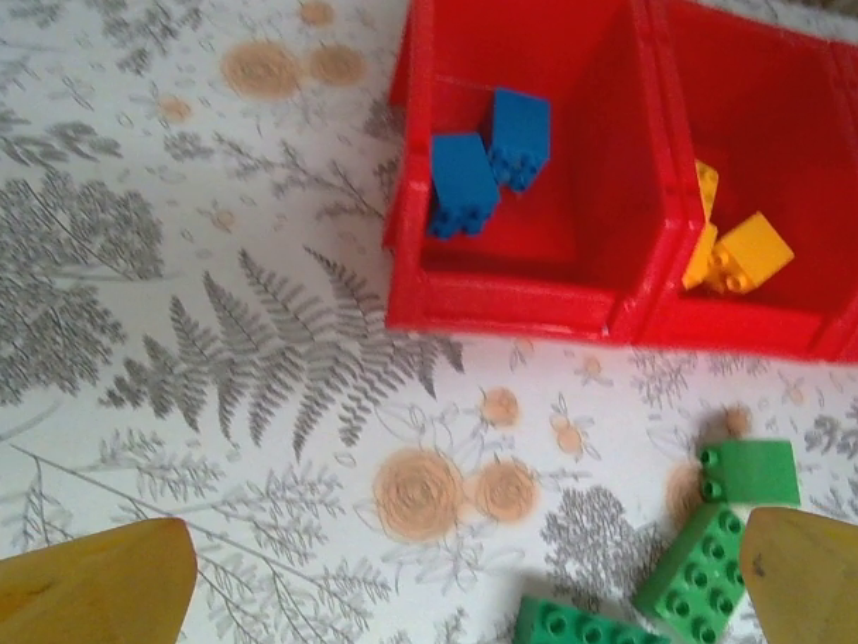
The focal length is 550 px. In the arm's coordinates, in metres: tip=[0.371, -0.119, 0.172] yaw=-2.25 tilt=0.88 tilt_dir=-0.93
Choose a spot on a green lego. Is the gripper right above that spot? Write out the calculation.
Green lego: at (695, 589)
Going straight down, the gripper lands at: (363, 556)
Gap right in the picture ≈ 0.145 m
Gap up in the picture ≈ -0.016 m
Picture right, in the arm's axes = (cos(yaw), sin(yaw)) = (cos(-2.25), sin(-2.25)) = (-0.628, -0.778)
Picture up, in the arm's axes = (-sin(yaw), cos(yaw)) = (0.778, -0.628)
Move = gap right × picture right + gap up × picture up = 0.145 × (-0.628, -0.778) + (-0.016) × (0.778, -0.628) = (-0.104, -0.103) m
Target = tip + move = (0.371, -0.119) + (-0.104, -0.103) = (0.267, -0.222) m
Length of the move = √((-0.104)² + (-0.103)²) = 0.146 m
Lined up (within 0.02 m)? 0.146 ≥ 0.02, so no
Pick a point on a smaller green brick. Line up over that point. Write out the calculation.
Smaller green brick: at (744, 472)
Going straight down, the gripper lands at: (363, 556)
Gap right in the picture ≈ 0.182 m
Gap up in the picture ≈ 0.036 m
Picture right, in the arm's axes = (cos(yaw), sin(yaw)) = (cos(-2.25), sin(-2.25)) = (-0.628, -0.778)
Picture up, in the arm's axes = (-sin(yaw), cos(yaw)) = (0.778, -0.628)
Move = gap right × picture right + gap up × picture up = 0.182 × (-0.628, -0.778) + 0.036 × (0.778, -0.628) = (-0.086, -0.164) m
Target = tip + move = (0.371, -0.119) + (-0.086, -0.164) = (0.285, -0.283) m
Length of the move = √((-0.086)² + (-0.164)²) = 0.185 m
Lined up before the move (within 0.02 m)? 0.185 ≥ 0.02, so no
